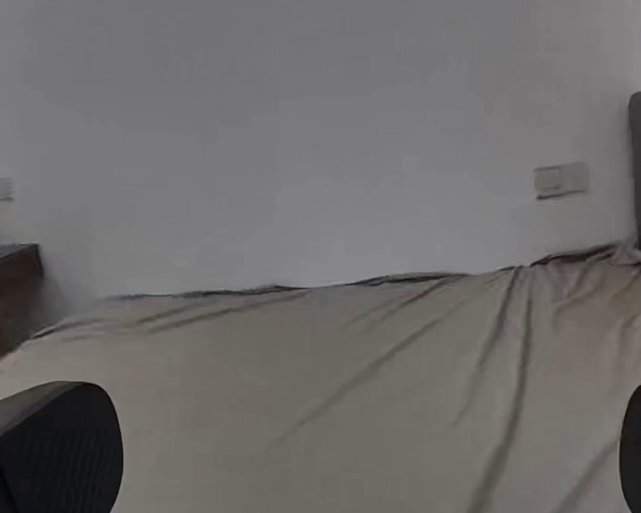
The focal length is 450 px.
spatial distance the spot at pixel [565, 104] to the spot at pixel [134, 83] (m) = 1.42
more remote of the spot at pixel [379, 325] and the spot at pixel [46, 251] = spot at pixel [46, 251]
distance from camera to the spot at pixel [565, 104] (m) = 1.15
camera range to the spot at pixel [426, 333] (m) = 1.04
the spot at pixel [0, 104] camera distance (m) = 1.54
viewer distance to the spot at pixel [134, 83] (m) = 1.39
